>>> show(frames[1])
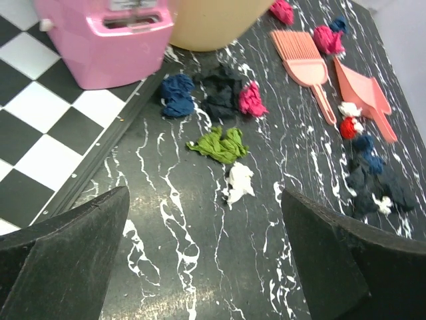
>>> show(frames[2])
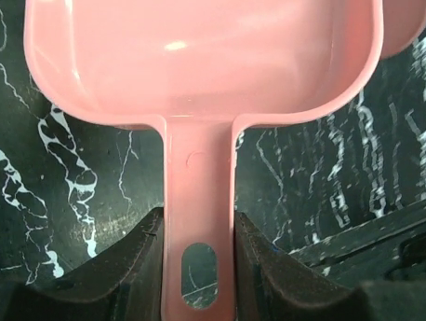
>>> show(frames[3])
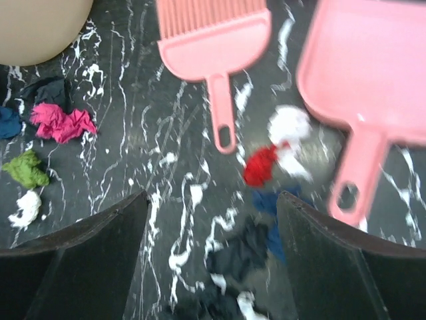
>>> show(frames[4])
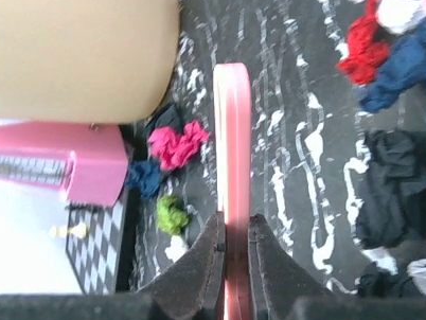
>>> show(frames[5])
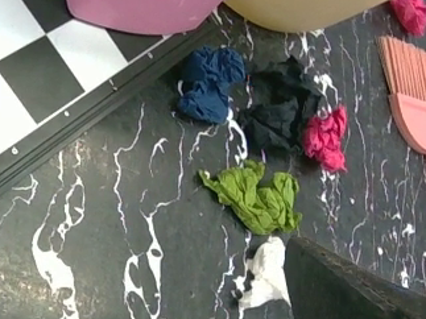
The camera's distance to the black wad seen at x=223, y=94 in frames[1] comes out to 337 millimetres.
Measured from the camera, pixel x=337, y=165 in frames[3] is 237 millimetres away.
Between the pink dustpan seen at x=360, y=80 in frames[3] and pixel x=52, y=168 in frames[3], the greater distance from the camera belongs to pixel x=52, y=168 in frames[3].
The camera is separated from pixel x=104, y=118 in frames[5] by 291 millimetres.
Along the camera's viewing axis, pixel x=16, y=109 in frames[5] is 233 millimetres out.
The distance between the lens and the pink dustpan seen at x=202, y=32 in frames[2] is 160 millimetres.
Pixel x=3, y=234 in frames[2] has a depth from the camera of 289 millimetres.
